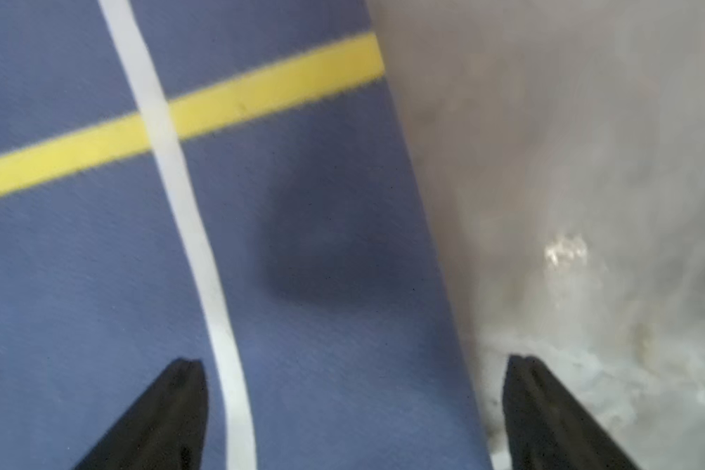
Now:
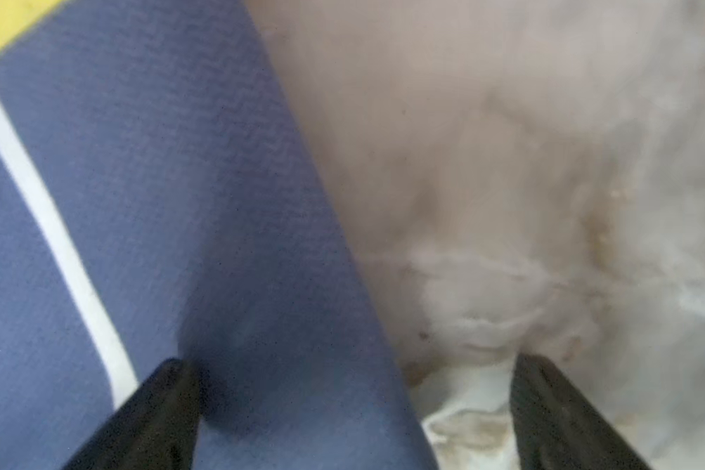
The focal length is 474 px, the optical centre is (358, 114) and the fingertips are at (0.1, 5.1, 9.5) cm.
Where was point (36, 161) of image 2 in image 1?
[205, 220]
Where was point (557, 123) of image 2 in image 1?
[621, 254]
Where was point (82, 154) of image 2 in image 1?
[252, 221]
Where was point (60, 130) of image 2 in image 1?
[238, 200]
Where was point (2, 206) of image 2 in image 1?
[161, 251]
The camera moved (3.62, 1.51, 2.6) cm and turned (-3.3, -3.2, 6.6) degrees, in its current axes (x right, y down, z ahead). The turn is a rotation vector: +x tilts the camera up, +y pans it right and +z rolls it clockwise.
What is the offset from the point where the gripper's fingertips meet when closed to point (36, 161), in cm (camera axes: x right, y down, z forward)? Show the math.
Match in image 1: (205, 220)
Lens distortion: small
With the camera's turn undone = (205, 220) rotated by (3.3, 3.2, -6.6) degrees = (247, 205)
Parallax in x = 247 - 36 = 211 px
Pixels from centre = 247 - 358 = -111 px
Depth = (focal length * move right - pixels from centre * move ahead) / parallax = (474 * 3.62 - (-111) * 2.6) / 211 = (1715.88 - (-288.6)) / 211 = 2004.48 / 211 = 9.5 cm
Right of the camera = (x - centre x) * depth / focal length = (36 - 358) * 9.5 / 474 = -6.5 cm
Down from the camera = (y - centre y) * depth / focal length = (161 - 114) * 9.5 / 474 = 0.9 cm
From the fingertips = (right, down, depth) - fingertips = (-6.5, 0.9, 9.5) - (0.1, 5.1, 9.5) = (-6.6, -4.2, 0.0) cm
Is that point where the fingertips would close? no
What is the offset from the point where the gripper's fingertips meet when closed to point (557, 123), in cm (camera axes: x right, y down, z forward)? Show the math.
Match in image 1: (621, 254)
Lens distortion: small
With the camera's turn undone = (621, 254) rotated by (3.3, 3.2, -6.6) degrees = (666, 196)
Parallax in x = 666 - 557 = 109 px
Pixels from centre = 666 - 358 = 308 px
Depth = (focal length * move right - pixels from centre * move ahead) / parallax = (474 * 3.62 - 308 * 2.6) / 109 = (1715.88 - 800.8) / 109 = 915.08 / 109 = 8.4 cm
Right of the camera = (x - centre x) * depth / focal length = (557 - 358) * 8.4 / 474 = 3.5 cm
Down from the camera = (y - centre y) * depth / focal length = (123 - 114) * 8.4 / 474 = 0.2 cm
From the fingertips = (right, down, depth) - fingertips = (3.5, 0.2, 8.4) - (0.1, 5.1, 9.5) = (3.4, -4.9, -1.1) cm
Is that point where the fingertips would close? no
